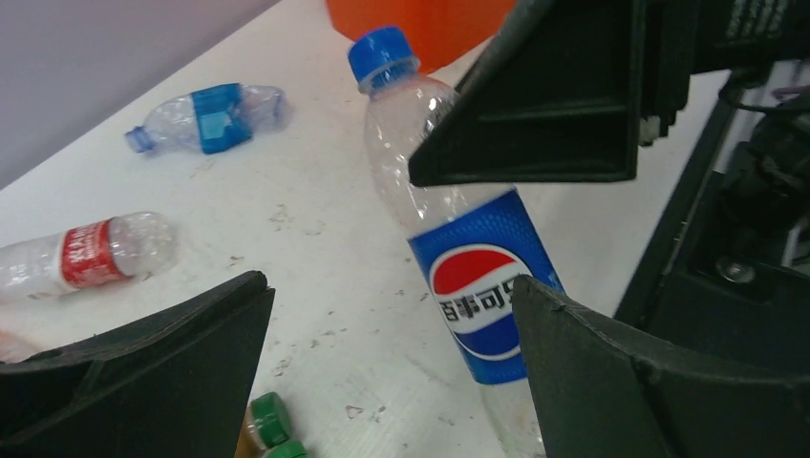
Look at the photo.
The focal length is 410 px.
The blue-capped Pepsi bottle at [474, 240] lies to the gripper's right.
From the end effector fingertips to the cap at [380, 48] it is 11 cm.
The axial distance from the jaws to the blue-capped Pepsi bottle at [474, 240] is 3 cm.
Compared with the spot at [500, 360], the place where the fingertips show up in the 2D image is higher.
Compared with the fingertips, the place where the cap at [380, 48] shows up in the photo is higher.
